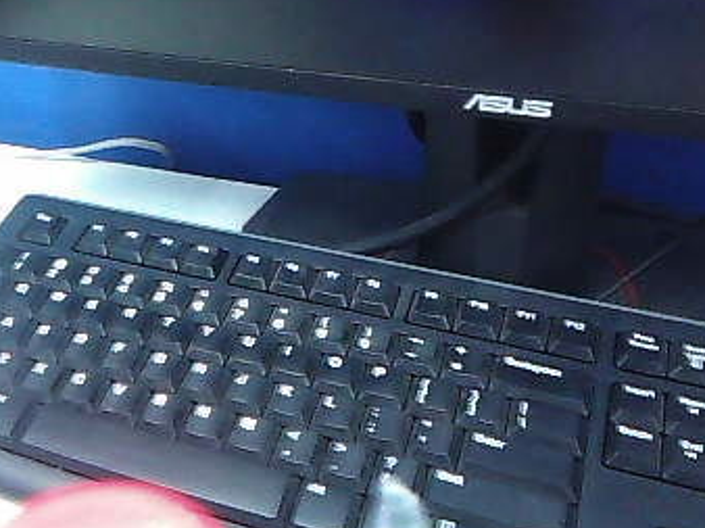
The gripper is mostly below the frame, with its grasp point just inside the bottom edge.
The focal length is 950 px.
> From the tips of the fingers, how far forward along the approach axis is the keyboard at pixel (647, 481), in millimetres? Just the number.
168
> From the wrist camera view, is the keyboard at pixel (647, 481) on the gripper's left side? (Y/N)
N
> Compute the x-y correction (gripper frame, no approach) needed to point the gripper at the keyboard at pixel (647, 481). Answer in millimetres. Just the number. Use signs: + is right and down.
[155, 196]
